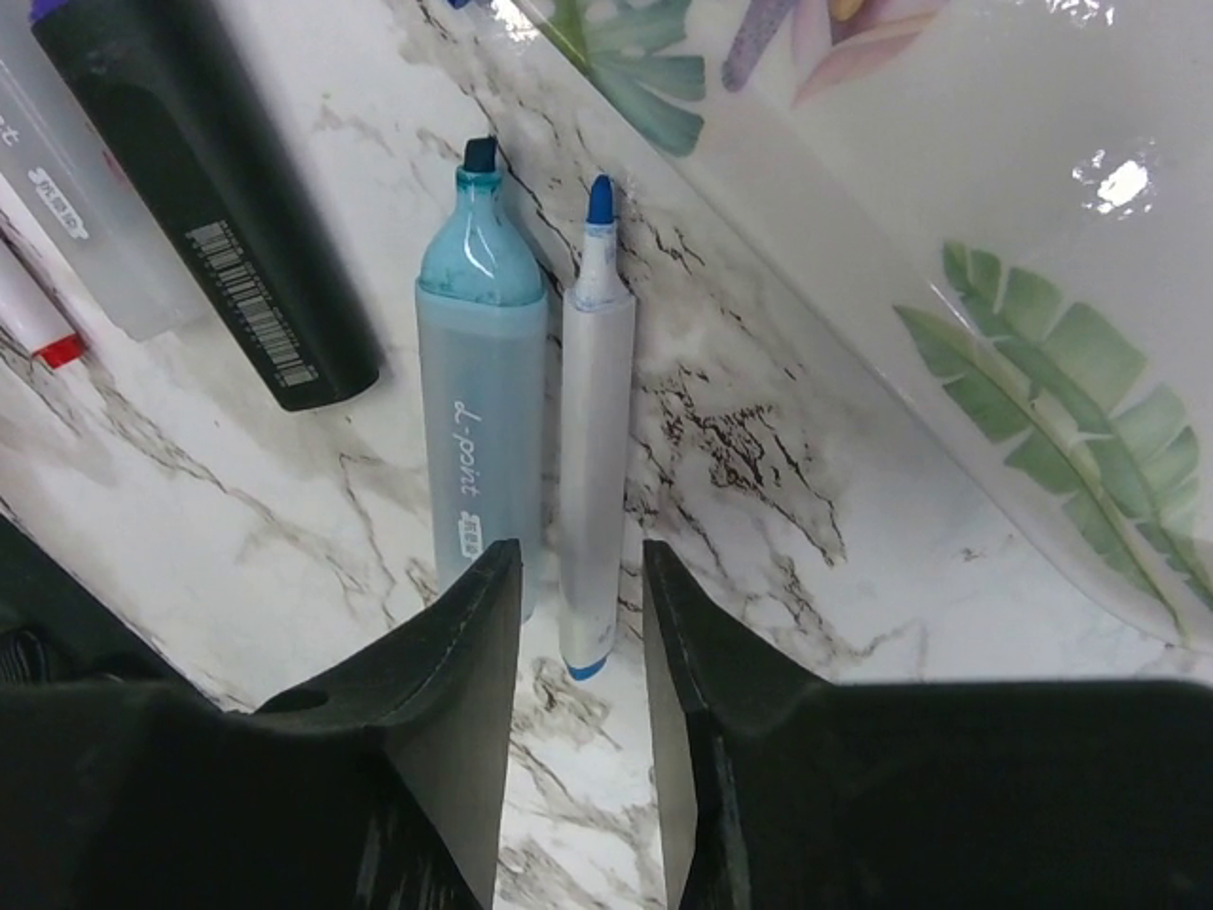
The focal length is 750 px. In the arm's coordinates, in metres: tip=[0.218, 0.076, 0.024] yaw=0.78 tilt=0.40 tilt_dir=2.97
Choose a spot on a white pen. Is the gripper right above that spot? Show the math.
White pen: at (599, 308)
Spot straight below the gripper: (588, 540)
Error right in the image ≈ 0.004 m
Error up in the image ≈ 0.051 m
Image right, in the arm's axes = (cos(yaw), sin(yaw)) = (cos(0.78), sin(0.78)) = (0.711, 0.703)
Image up, in the arm's axes = (-sin(yaw), cos(yaw)) = (-0.703, 0.711)
Move = error right · image right + error up · image up = 0.004 · (0.711, 0.703) + 0.051 · (-0.703, 0.711) = (-0.033, 0.039) m
Target = tip + move = (0.218, 0.076) + (-0.033, 0.039) = (0.185, 0.115) m
Distance to move = √((-0.033)² + 0.039²) = 0.051 m
Lined up (within 0.02 m)? 0.051 ≥ 0.02, so no
